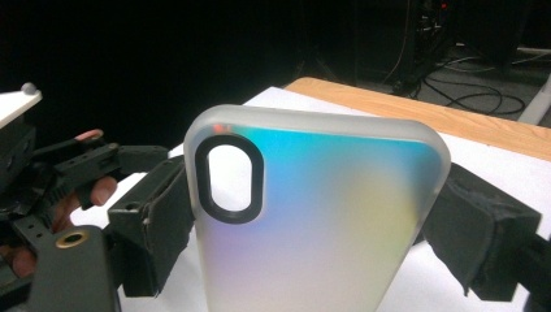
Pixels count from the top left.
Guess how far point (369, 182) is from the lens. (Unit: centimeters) approx. 7.5 centimeters
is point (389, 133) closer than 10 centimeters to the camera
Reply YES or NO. YES
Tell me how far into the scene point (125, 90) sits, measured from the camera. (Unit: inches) approx. 37.2 inches
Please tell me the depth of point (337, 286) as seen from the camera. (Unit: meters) approx. 0.097 meters
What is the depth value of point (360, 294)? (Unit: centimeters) approx. 9.9 centimeters
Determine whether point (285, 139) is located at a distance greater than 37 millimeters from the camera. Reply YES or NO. YES
